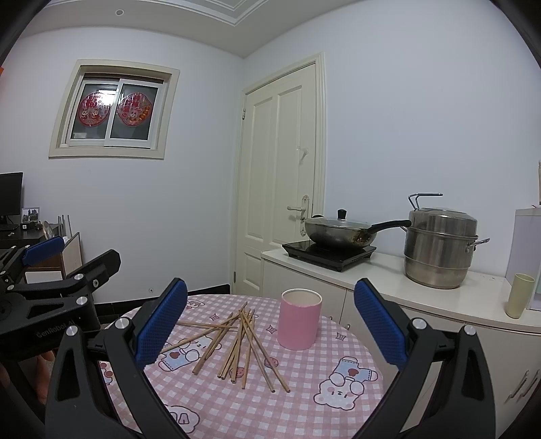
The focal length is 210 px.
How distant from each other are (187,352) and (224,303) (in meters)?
0.225

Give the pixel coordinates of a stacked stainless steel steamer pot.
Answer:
(439, 246)

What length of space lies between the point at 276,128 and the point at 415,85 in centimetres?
104.8

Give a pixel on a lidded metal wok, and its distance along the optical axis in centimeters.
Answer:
[341,229], 71.4 centimeters

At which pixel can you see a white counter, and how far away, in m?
[389,280], 0.572 m

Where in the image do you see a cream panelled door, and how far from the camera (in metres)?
(281, 176), 1.467 metres

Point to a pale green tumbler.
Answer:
(520, 295)

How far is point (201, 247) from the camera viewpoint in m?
1.808

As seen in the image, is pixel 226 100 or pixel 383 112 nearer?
pixel 383 112

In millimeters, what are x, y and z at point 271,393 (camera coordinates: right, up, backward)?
(2, -270, -242)

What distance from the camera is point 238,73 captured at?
1.790 meters

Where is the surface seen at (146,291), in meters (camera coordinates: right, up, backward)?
(-1.055, -0.611, -1.489)

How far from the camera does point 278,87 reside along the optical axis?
1.447 m

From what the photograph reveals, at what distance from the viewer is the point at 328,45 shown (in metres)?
1.056

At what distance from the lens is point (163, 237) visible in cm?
157.2

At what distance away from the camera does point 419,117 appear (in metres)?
0.732

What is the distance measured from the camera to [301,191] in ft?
4.357

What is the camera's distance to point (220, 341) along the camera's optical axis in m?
0.371

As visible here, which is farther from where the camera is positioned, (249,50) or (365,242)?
(249,50)

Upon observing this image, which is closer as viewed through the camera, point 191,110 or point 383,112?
point 383,112

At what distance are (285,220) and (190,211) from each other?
0.829m

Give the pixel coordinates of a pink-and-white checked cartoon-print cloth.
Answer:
(304, 398)

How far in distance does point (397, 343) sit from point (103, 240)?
1782mm
